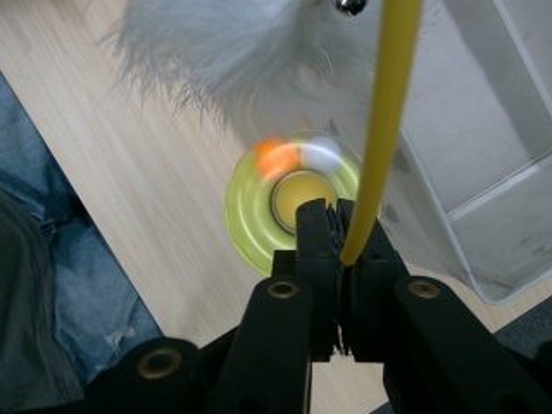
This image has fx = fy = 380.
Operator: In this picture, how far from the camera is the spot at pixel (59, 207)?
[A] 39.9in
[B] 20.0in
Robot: [B] 20.0in
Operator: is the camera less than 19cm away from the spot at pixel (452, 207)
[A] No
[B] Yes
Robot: [A] No
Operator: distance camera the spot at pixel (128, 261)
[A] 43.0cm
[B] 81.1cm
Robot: [A] 43.0cm
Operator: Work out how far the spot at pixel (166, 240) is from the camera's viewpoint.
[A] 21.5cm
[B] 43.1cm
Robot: [B] 43.1cm
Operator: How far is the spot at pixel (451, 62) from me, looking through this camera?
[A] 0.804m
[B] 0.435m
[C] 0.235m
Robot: [B] 0.435m
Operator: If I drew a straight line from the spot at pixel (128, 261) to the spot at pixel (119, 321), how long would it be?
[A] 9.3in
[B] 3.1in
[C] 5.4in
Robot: [B] 3.1in
